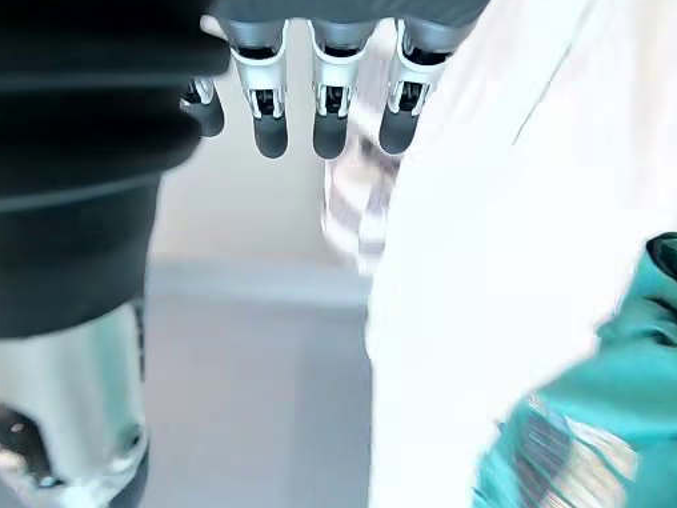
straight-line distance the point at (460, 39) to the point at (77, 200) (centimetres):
9.9
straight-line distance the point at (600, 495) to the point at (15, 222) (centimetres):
27.9
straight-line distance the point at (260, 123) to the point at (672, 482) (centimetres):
24.0
